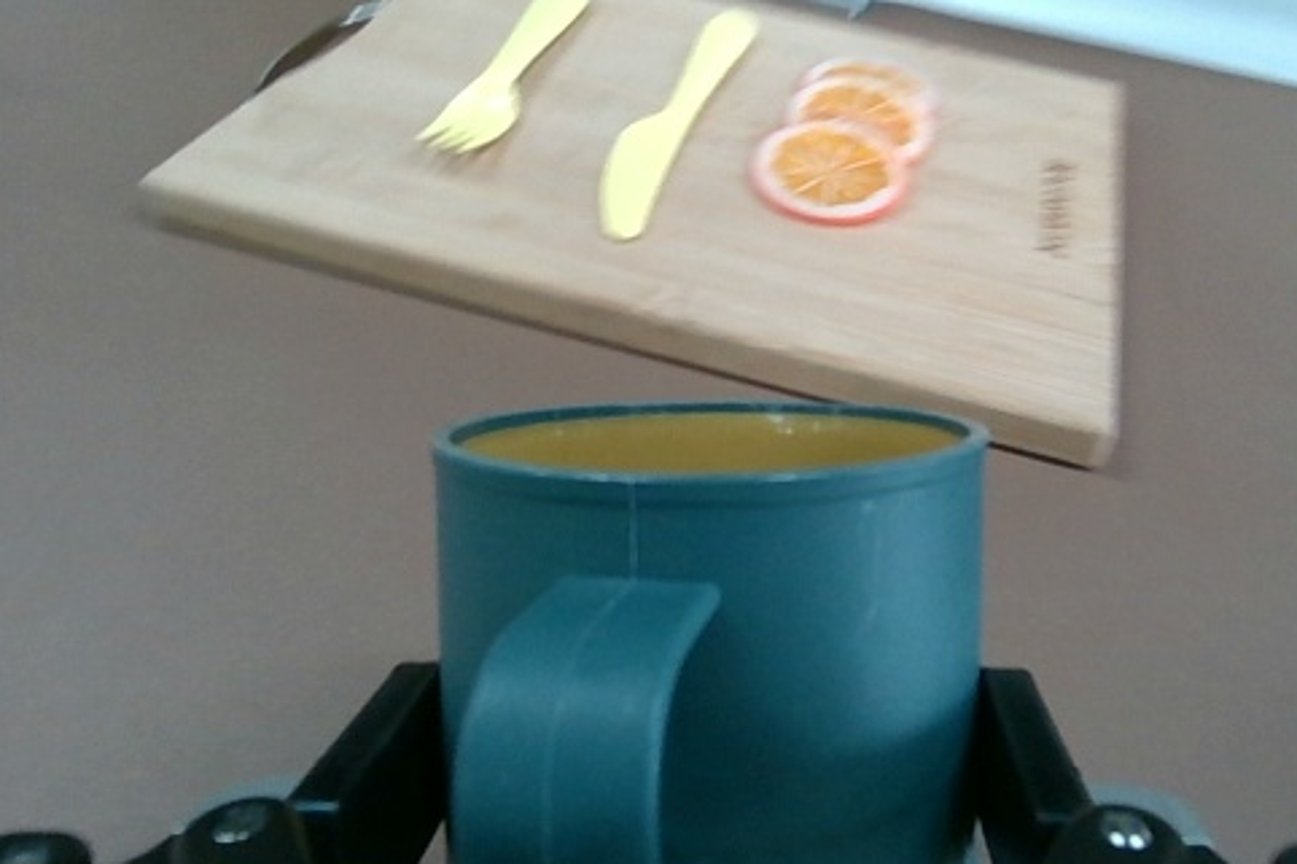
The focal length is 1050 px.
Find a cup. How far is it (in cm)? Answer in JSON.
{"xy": [711, 604], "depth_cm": 11.5}
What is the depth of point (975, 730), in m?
0.147
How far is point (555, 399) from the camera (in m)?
0.315
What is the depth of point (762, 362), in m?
0.324
